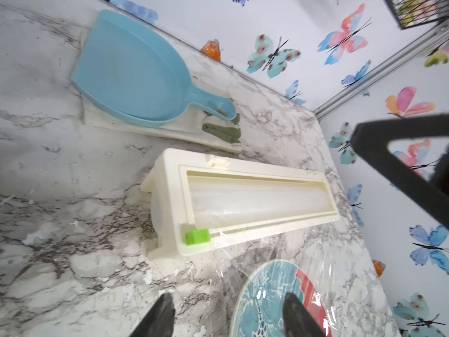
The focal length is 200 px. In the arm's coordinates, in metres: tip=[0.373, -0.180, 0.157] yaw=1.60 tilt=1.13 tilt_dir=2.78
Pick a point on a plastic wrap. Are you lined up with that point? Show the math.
Plastic wrap: pixel (277, 265)
Spot straight below the gripper: (128, 305)
Gap right in the image ~ 0.195 m
Gap up in the image ~ 0.050 m
Image right, in the arm's axes = (cos(yaw), sin(yaw)) = (cos(1.60), sin(1.60)) = (-0.029, 1.000)
Image up, in the arm's axes = (-sin(yaw), cos(yaw)) = (-1.000, -0.029)
Move = gap right * image right + gap up * image up = 0.195 * (-0.029, 1.000) + 0.050 * (-1.000, -0.029) = (-0.056, 0.194) m
New position = tip + move = (0.373, -0.180) + (-0.056, 0.194) = (0.317, 0.014) m
Distance to move = sqrt((-0.056)**2 + 0.194**2) = 0.202 m
Lined up (within 0.02 m)? 0.202 >= 0.02, so no
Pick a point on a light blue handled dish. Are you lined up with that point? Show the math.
Light blue handled dish: pixel (132, 73)
Spot straight below the gripper: (128, 305)
Gap right in the image ~ -0.059 m
Gap up in the image ~ 0.252 m
Image right, in the arm's axes = (cos(yaw), sin(yaw)) = (cos(1.60), sin(1.60)) = (-0.029, 1.000)
Image up, in the arm's axes = (-sin(yaw), cos(yaw)) = (-1.000, -0.029)
Move = gap right * image right + gap up * image up = -0.059 * (-0.029, 1.000) + 0.252 * (-1.000, -0.029) = (-0.250, -0.066) m
New position = tip + move = (0.373, -0.180) + (-0.250, -0.066) = (0.123, -0.246) m
Distance to move = sqrt((-0.250)**2 + (-0.066)**2) = 0.259 m
Lined up (within 0.02 m)? 0.259 >= 0.02, so no
